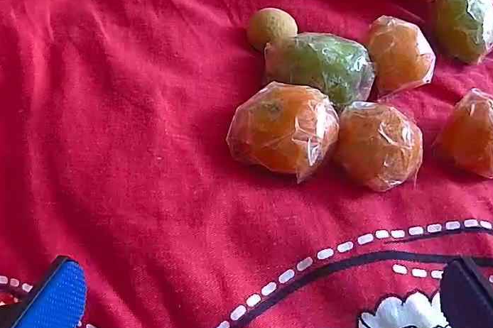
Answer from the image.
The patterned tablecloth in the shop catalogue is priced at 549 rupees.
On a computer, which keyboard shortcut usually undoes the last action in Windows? Ctrl+Z
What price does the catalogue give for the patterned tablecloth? The catalogue price is 549 rupees.
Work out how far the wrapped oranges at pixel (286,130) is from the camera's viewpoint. ~176 mm
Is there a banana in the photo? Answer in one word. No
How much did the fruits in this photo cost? The photo doesn't show what they cost, so I can't tell.
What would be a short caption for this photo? Plastic-wrapped fruit on red cloth
